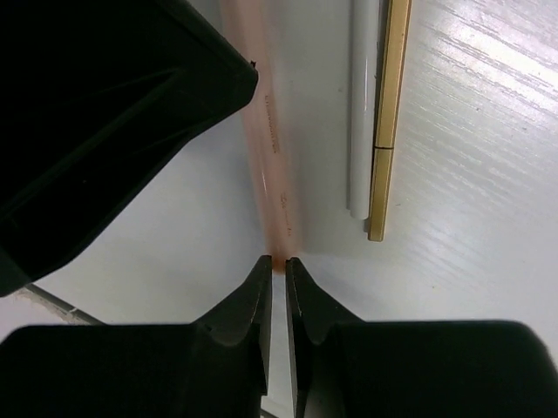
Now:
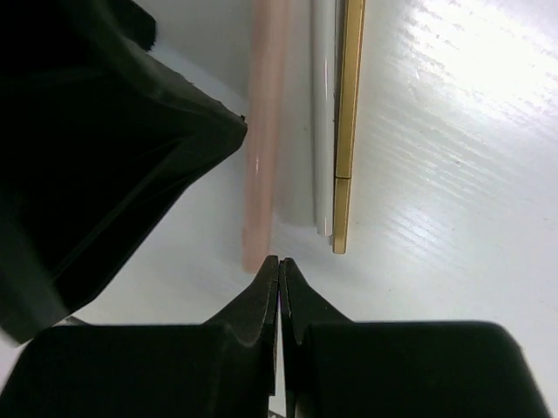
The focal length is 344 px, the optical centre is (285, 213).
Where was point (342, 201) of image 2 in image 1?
[381, 176]
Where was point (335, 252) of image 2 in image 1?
[370, 239]
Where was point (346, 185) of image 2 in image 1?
[387, 157]
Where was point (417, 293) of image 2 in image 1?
[465, 292]
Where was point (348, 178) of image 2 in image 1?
[390, 149]
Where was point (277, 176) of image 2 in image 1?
[307, 147]
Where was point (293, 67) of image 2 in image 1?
[330, 15]
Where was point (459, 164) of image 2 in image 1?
[526, 131]
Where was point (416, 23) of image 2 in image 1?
out of view
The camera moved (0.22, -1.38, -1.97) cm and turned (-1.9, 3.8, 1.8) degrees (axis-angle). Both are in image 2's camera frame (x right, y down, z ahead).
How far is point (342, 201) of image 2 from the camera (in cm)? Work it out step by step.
Match in image 1: (381, 176)
Lens distortion: small
Without the rotation = (381, 176) rotated by (1.9, -3.8, -1.8) degrees = (356, 162)
Disparity in y = 162 - 201 = -39 px
Pixels from centre = 162 - 213 = -51 px
Depth = (focal length * move down - pixels from centre * move ahead) / disparity = (344 * (-1.38) - (-51) * (-1.97)) / (-39) = (-474.72 - 100.47) / (-39) = -575.19 / (-39) = 14.7 cm
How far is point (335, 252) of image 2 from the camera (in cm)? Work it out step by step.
Match in image 1: (370, 239)
Lens distortion: small
Without the rotation = (370, 239) rotated by (1.9, -3.8, -1.8) degrees = (347, 225)
Disparity in y = 225 - 252 = -27 px
Pixels from centre = 225 - 213 = 12 px
Depth = (focal length * move down - pixels from centre * move ahead) / disparity = (344 * (-1.38) - 12 * (-1.97)) / (-27) = (-474.72 - (-23.64)) / (-27) = -451.08 / (-27) = 16.7 cm
